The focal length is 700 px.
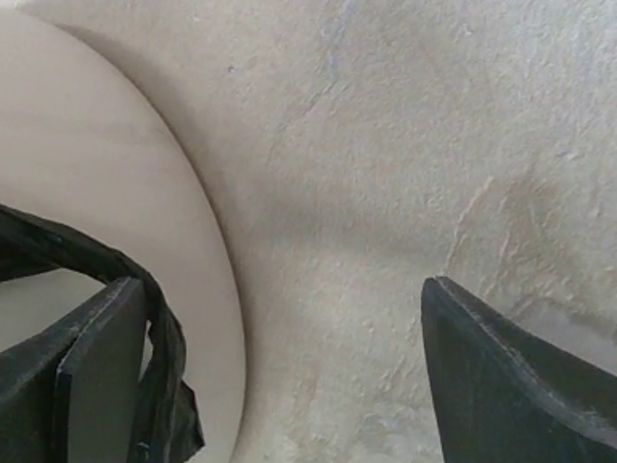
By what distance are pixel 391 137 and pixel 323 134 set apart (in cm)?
2.0

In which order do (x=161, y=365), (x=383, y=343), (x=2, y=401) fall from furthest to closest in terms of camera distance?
(x=383, y=343), (x=161, y=365), (x=2, y=401)

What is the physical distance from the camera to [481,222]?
0.528ft

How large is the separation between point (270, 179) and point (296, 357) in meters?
0.055

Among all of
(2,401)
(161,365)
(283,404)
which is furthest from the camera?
(283,404)

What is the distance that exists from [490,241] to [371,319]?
43mm

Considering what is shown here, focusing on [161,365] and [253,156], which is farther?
[253,156]

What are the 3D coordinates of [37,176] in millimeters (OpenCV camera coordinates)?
(-59, -12, 149)

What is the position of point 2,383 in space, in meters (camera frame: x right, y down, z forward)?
(-0.039, 0.019, 0.087)

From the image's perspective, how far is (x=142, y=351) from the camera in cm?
14.5

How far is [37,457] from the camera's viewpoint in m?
0.085

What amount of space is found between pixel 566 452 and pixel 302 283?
5.10 inches

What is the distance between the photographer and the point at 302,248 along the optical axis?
0.643 feet

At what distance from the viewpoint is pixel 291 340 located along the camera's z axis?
0.209 metres

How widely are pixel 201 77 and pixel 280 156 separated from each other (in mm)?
35

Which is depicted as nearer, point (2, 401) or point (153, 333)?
point (2, 401)

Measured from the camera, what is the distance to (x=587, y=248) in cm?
14.8

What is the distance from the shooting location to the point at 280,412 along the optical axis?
221mm

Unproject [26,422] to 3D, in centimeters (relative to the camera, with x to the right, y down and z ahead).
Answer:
(-3.4, 2.3, 8.2)

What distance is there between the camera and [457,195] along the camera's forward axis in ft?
0.534

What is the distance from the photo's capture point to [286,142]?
0.189 meters

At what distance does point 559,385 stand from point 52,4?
21.1cm
